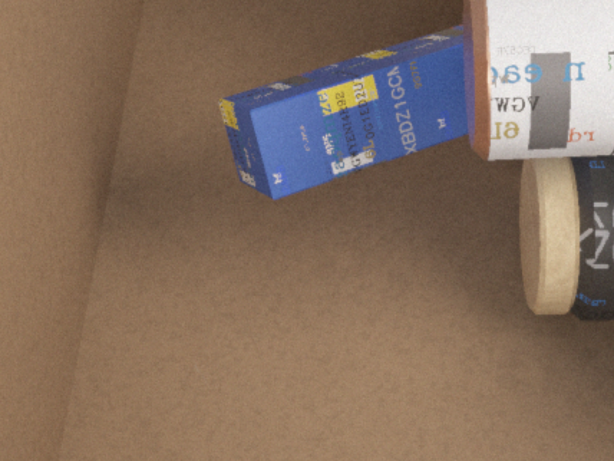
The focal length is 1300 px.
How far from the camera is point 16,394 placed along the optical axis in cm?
43.8

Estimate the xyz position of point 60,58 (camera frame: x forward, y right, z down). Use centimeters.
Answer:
(50.7, -9.4, -6.6)

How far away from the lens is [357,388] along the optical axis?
1.683 feet

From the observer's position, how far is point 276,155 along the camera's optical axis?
1.586 ft

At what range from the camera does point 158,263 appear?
0.57 meters

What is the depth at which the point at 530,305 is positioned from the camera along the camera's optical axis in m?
0.52

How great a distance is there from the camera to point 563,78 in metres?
0.41

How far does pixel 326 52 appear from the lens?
0.67 m

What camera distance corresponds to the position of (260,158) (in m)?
0.48

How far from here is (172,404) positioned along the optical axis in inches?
20.16
